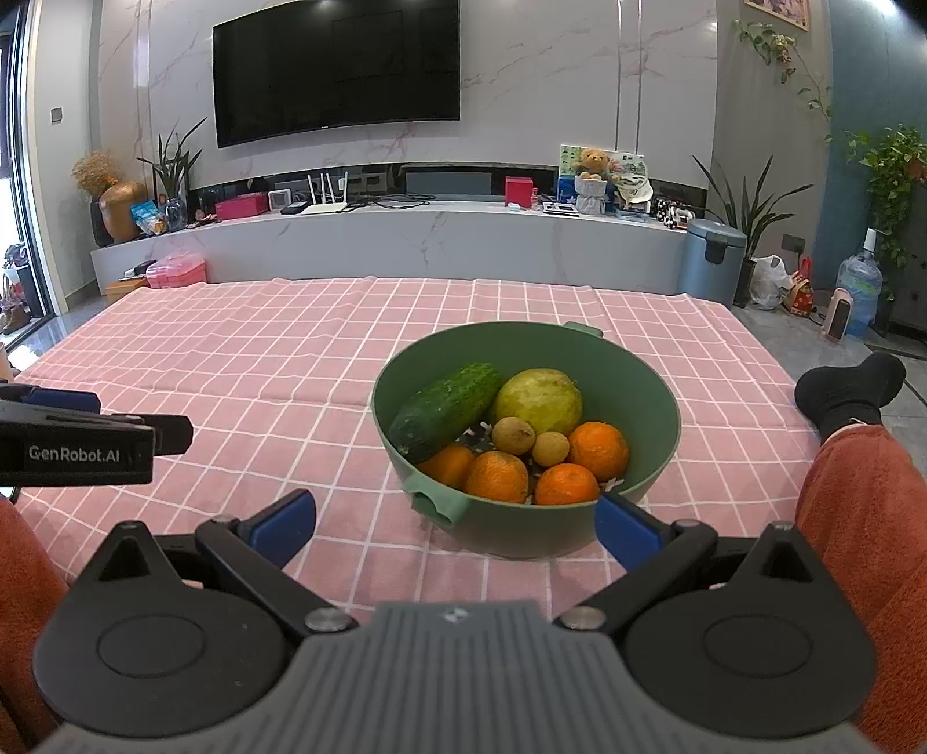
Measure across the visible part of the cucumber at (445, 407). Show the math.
True span ≈ 3.5 cm
Edge pixels: (429, 384), (463, 432)
Apparent span = √((463 − 429)² + (432 − 384)²) = 59 px
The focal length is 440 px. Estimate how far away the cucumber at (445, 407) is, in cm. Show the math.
Distance from the camera = focal length × true span / apparent span = 440 × 3.5 / 59 = 26.1 cm
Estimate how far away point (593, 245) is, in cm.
165.7
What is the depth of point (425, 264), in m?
1.793
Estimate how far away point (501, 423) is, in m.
0.284
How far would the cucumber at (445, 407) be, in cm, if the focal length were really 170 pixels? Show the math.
Distance from the camera = focal length × true span / apparent span = 170 × 3.5 / 59 = 10.1 cm
